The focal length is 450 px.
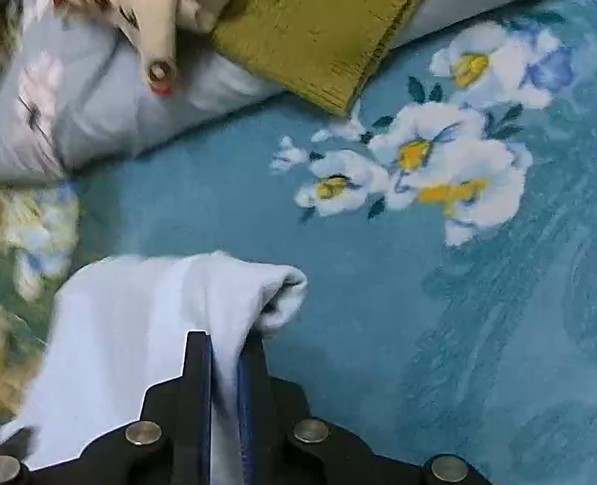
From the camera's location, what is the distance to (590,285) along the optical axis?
0.216m

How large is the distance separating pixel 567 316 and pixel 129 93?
37.3 cm

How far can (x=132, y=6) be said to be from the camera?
0.939 feet

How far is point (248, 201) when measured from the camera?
34.0 cm

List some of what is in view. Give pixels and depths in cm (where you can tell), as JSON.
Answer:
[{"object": "flowered pillow", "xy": [86, 90], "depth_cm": 37.8}, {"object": "pale blue garment", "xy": [138, 333]}, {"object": "teal floral blanket", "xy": [586, 310], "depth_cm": 21.5}]

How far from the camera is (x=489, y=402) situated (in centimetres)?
23.1

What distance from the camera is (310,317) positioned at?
0.299m

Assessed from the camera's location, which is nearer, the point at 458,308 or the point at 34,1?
the point at 458,308

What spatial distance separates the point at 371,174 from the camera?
300 millimetres

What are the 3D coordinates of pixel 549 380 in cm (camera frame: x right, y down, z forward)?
(14.4, 7.7, 21.7)

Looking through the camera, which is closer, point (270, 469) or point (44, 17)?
point (270, 469)

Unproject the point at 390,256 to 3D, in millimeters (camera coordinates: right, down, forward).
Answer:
(59, 9, 282)

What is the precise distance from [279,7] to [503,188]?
0.194 metres

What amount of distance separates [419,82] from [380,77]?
0.100 ft

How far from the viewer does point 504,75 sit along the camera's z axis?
0.866ft

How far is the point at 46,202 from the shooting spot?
493 mm

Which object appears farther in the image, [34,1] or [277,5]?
[34,1]

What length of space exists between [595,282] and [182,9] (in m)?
0.316
